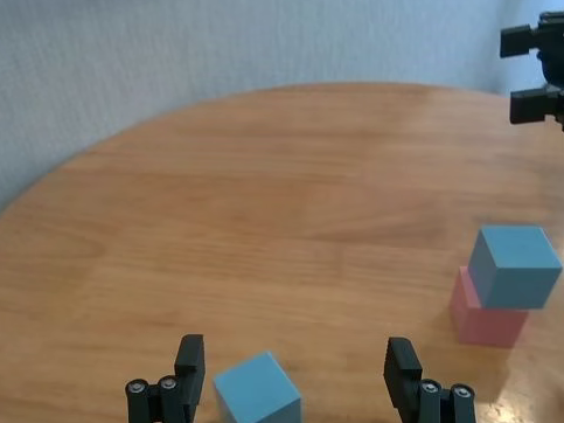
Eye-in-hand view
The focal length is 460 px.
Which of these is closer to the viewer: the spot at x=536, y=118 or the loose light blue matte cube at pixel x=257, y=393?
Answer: Going with the loose light blue matte cube at pixel x=257, y=393.
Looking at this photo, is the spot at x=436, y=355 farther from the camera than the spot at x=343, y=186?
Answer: no
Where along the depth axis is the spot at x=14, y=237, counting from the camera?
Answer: About 34.4 cm from the camera.
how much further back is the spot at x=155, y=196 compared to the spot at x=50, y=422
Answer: by 16.4 cm
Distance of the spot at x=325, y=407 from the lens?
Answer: Approximately 22.2 cm.
